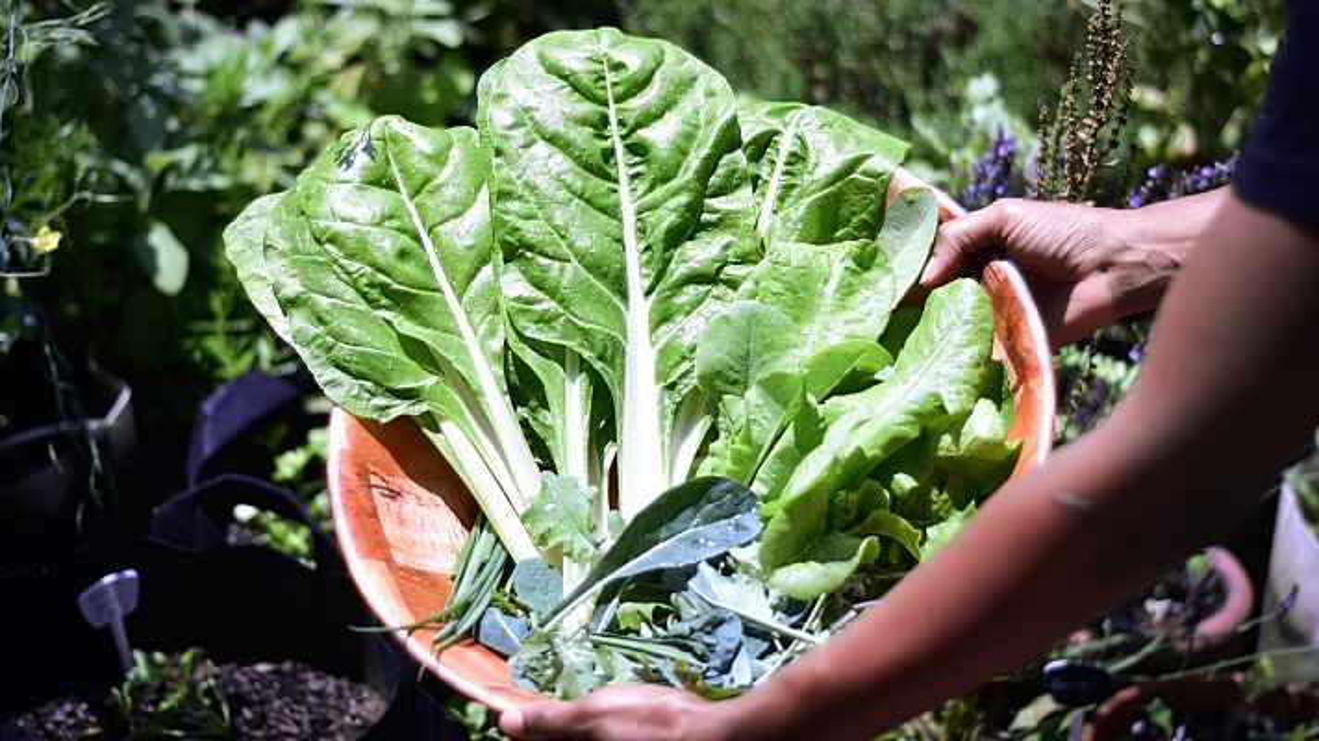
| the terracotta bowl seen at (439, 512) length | 1.3 feet. |
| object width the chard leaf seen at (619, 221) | 0.5 feet. |
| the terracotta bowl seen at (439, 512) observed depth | 3.9 feet. |
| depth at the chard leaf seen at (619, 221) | 4.0 feet. |
